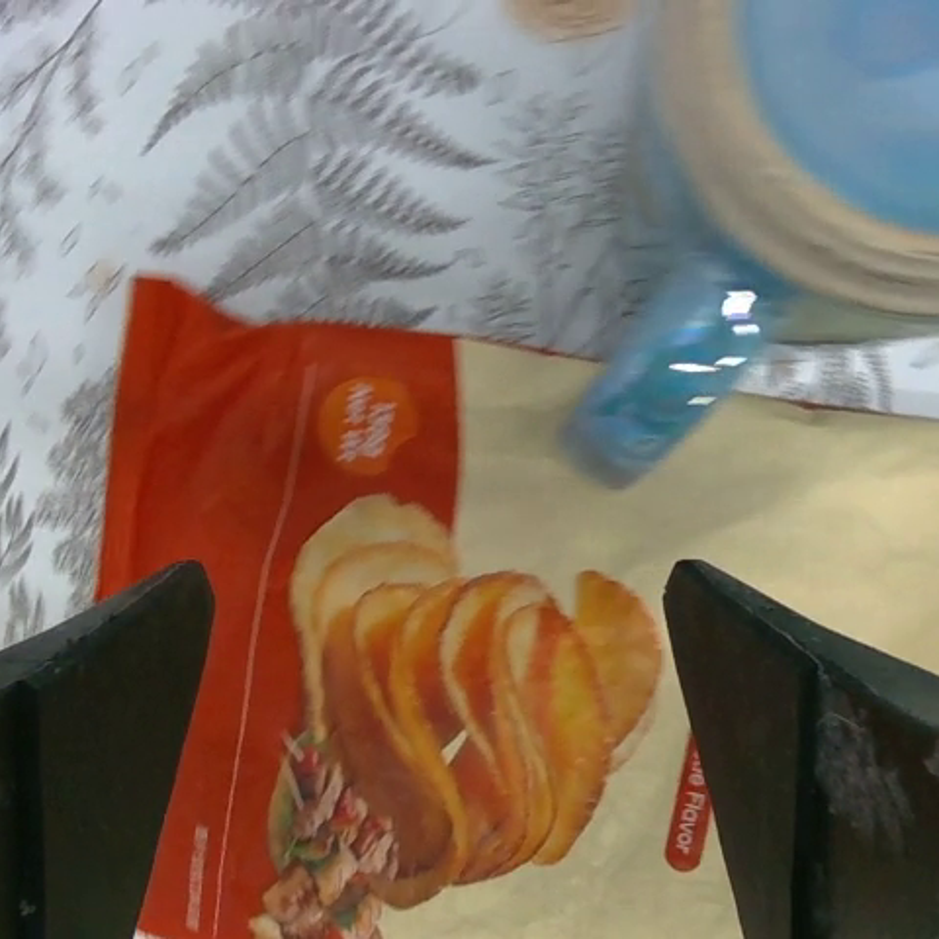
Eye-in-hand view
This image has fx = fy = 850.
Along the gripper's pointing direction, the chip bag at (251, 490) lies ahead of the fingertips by 63 millimetres.
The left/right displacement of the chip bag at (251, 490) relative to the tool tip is 51 millimetres to the left.
